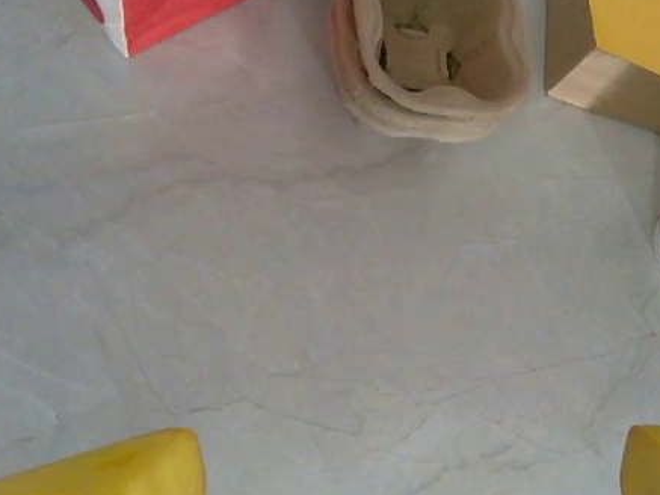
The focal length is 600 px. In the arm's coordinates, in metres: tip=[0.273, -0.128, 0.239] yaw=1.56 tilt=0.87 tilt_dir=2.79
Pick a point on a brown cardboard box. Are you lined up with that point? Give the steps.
Brown cardboard box: pixel (591, 79)
Going straight down, the gripper lands at: (242, 456)
Gap right in the image ~ 0.200 m
Gap up in the image ~ 0.235 m
Image right, in the arm's axes = (cos(yaw), sin(yaw)) = (cos(1.56), sin(1.56)) = (0.011, 1.000)
Image up, in the arm's axes = (-sin(yaw), cos(yaw)) = (-1.000, 0.011)
Move = gap right * image right + gap up * image up = 0.200 * (0.011, 1.000) + 0.235 * (-1.000, 0.011) = (-0.233, 0.203) m
New position = tip + move = (0.273, -0.128) + (-0.233, 0.203) = (0.040, 0.075) m
Length of the move = sqrt((-0.233)**2 + 0.203**2) = 0.309 m
Lined up (within 0.02 m)? 0.309 >= 0.02, so no
